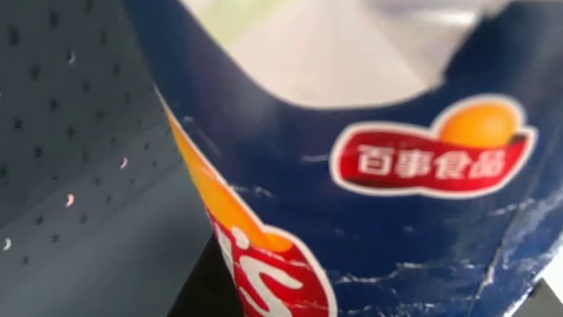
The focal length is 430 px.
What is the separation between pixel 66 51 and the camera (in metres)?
0.291

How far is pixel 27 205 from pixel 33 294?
62 millimetres

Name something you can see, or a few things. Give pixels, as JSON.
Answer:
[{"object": "red oval label", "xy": [432, 157]}]

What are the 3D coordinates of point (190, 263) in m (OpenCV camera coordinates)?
(-0.068, 0.079, 0.323)

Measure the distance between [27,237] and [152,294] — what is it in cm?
10.0

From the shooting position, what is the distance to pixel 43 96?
11.45 inches

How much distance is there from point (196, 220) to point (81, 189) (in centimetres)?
9.0

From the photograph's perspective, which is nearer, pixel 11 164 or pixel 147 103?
pixel 11 164

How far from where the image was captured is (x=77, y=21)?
0.944 ft

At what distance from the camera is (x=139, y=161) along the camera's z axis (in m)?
0.376

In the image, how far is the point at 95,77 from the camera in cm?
31.4

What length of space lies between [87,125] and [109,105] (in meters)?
0.021

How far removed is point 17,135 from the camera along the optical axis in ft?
0.942

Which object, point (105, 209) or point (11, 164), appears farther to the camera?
point (105, 209)

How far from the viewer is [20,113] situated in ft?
0.929

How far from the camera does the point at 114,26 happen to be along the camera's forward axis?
309 millimetres

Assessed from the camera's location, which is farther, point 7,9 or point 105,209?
point 105,209

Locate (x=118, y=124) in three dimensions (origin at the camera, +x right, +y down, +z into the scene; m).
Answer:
(-0.126, -0.026, 0.345)
